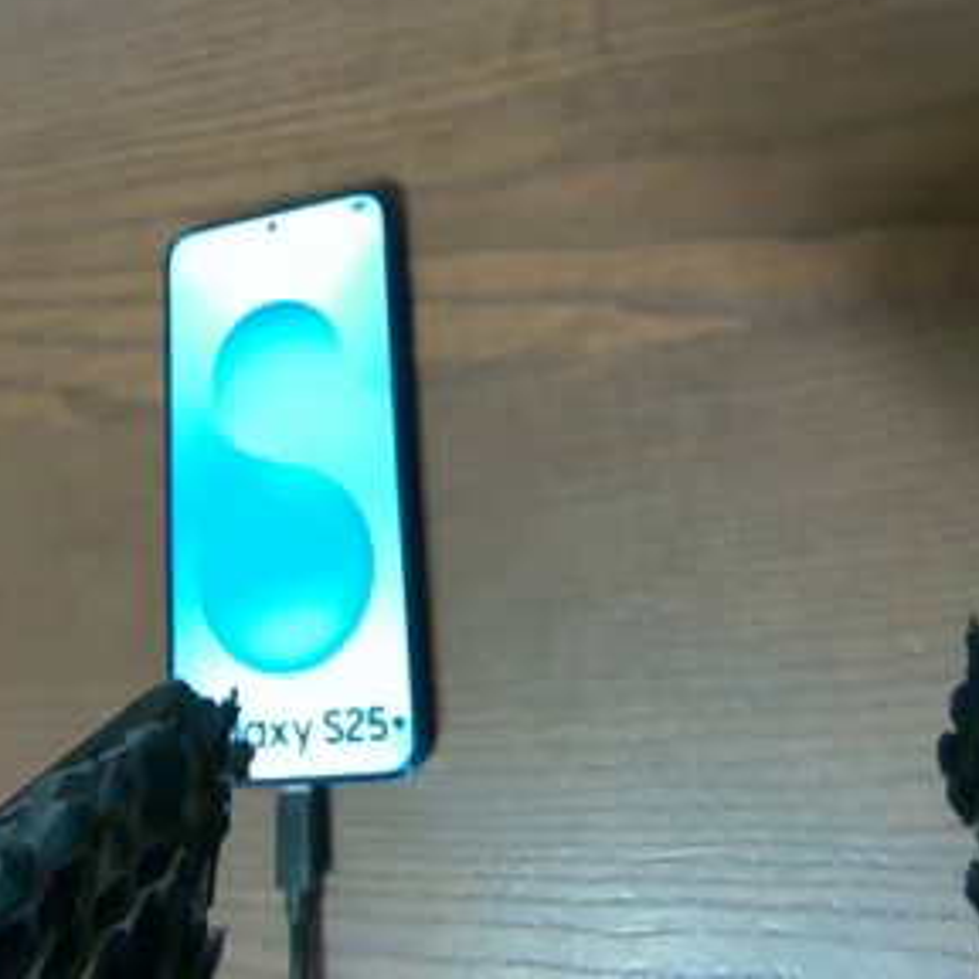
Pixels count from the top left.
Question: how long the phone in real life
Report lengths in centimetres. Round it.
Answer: Maybe 16 centimeters.

